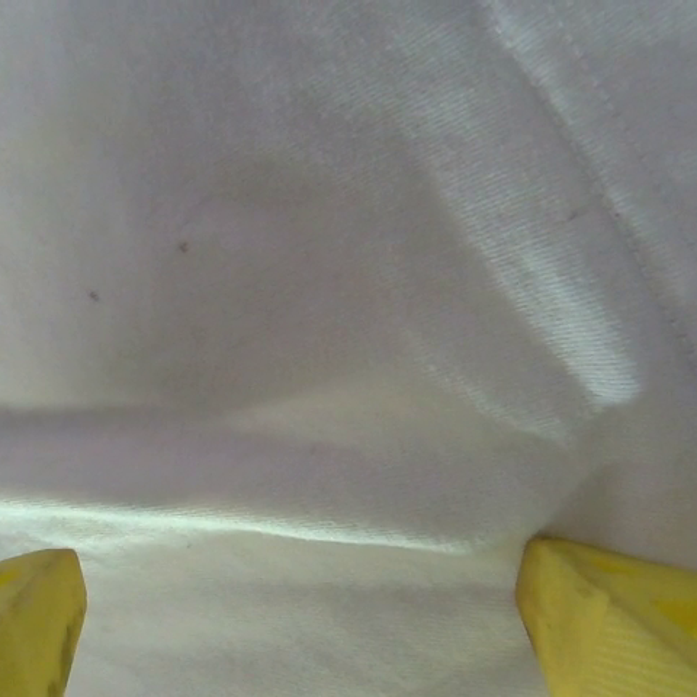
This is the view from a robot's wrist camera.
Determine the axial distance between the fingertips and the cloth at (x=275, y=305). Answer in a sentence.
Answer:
Along where the gripper points, the separation between its tips and the cloth at (x=275, y=305) is 2.4 cm.
